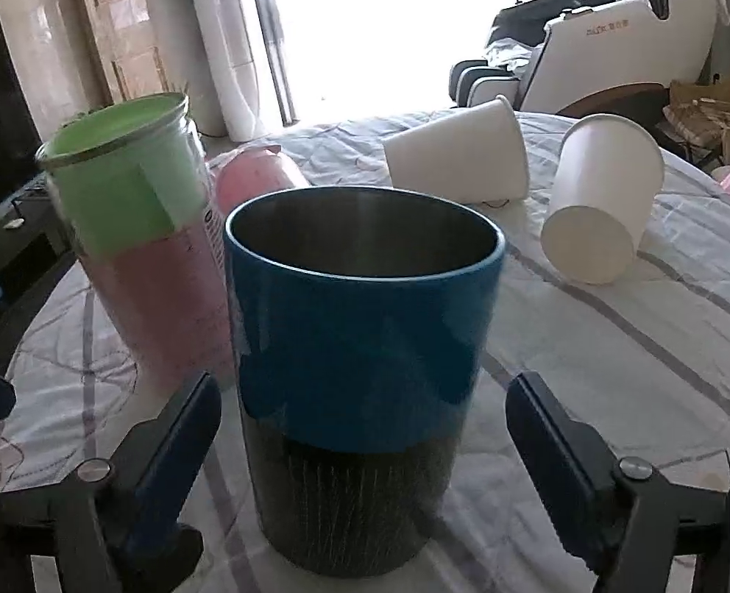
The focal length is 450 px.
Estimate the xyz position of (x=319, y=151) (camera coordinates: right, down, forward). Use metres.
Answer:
(-0.042, -0.135, 0.408)

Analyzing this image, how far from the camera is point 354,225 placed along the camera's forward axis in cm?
12.2

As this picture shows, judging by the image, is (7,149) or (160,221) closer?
(160,221)

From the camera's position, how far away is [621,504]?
0.067 metres

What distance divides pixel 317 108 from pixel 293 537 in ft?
9.719

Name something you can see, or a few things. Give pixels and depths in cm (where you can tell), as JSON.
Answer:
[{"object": "round table", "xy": [701, 361], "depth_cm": 16.5}, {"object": "pink cup", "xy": [256, 177], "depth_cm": 24.5}, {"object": "clear jar", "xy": [142, 229]}]

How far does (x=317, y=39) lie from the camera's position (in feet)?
8.478

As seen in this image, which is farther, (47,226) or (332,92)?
(332,92)

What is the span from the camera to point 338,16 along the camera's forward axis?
8.079ft

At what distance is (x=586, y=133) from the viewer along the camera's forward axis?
0.230m

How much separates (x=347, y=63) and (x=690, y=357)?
295.4 cm

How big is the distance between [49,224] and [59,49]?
87.0cm

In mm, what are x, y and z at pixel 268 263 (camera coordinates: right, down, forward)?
(-18, -6, 83)

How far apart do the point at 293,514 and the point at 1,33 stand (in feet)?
6.084

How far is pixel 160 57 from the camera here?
1970 millimetres

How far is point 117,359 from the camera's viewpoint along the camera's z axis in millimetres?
227

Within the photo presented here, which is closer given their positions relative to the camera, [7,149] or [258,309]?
[258,309]

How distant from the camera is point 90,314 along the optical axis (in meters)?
0.261
